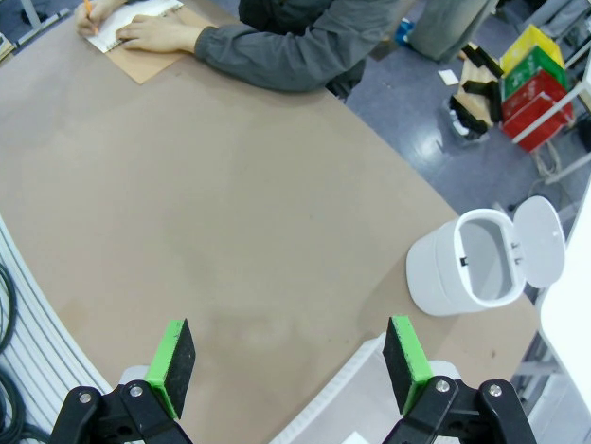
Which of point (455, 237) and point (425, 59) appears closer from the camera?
point (455, 237)

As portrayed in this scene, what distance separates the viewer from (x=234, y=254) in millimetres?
482

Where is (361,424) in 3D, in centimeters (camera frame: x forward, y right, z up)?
(43.4, 9.6, -29.3)

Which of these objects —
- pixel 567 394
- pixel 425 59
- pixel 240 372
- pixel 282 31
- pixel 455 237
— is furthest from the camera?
pixel 425 59

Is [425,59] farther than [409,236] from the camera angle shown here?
Yes

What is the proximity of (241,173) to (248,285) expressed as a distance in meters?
0.17

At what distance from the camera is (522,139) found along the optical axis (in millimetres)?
1846

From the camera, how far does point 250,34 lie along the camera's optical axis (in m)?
0.54

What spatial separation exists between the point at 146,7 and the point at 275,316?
692 millimetres

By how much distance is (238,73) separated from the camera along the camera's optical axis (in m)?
0.55

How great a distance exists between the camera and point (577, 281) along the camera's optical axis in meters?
0.60

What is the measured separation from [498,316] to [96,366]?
25.87 inches

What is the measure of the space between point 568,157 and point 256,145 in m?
2.61

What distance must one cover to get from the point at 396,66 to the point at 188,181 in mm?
1806

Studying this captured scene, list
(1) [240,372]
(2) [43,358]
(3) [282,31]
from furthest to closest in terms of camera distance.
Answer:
(3) [282,31] → (2) [43,358] → (1) [240,372]

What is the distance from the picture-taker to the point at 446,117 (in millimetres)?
1823

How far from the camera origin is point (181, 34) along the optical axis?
54.1 cm

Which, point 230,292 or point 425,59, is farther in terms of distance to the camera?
point 425,59

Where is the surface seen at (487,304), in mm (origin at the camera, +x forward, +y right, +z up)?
(379, 243, -102)

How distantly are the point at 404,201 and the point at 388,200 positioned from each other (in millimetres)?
30

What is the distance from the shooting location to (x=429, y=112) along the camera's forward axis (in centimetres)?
180.6

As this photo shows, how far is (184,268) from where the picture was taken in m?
0.46

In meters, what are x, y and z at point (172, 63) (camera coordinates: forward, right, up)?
(0.569, -0.229, 0.298)
